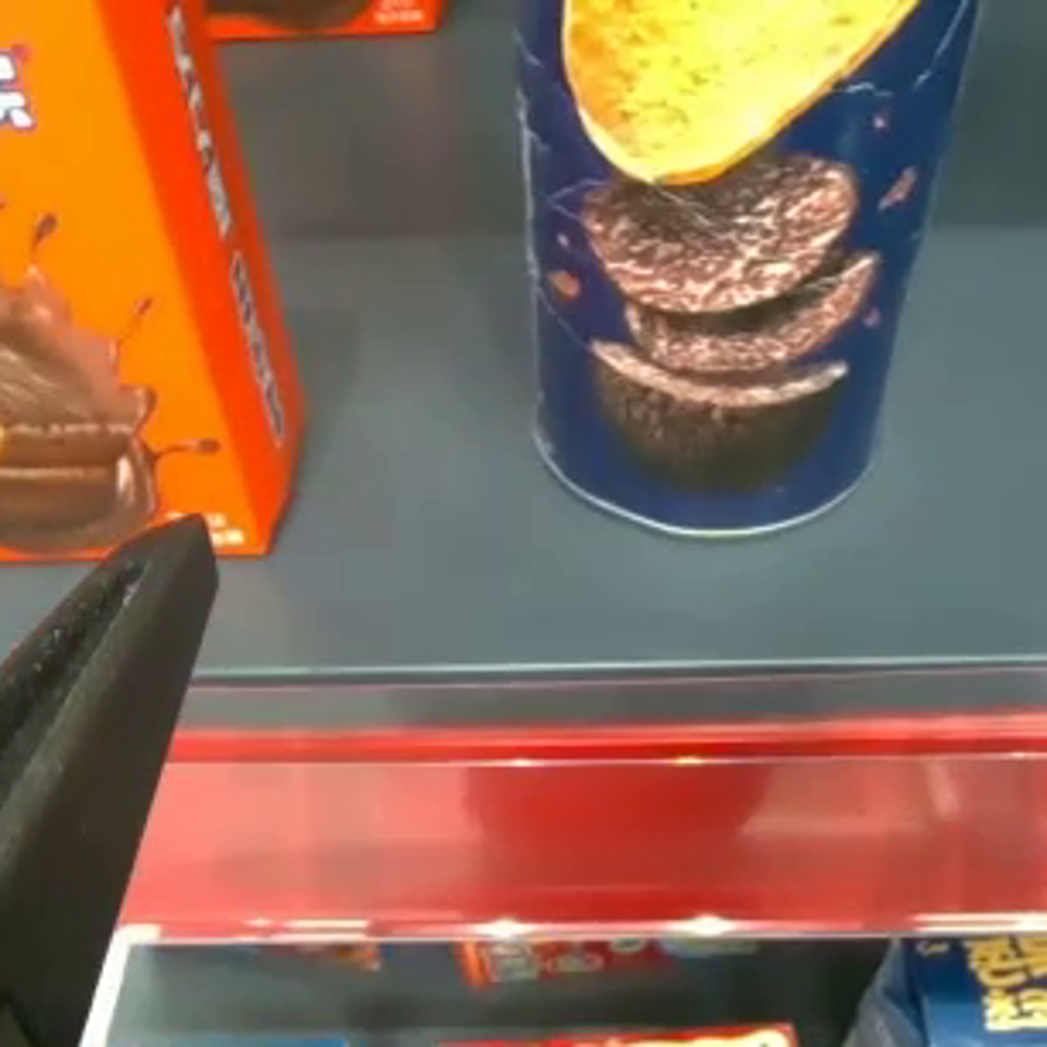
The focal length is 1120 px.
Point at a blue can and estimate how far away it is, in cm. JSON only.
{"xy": [737, 121], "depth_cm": 15.2}
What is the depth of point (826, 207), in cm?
16.0
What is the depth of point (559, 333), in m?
0.194
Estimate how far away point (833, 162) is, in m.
0.155
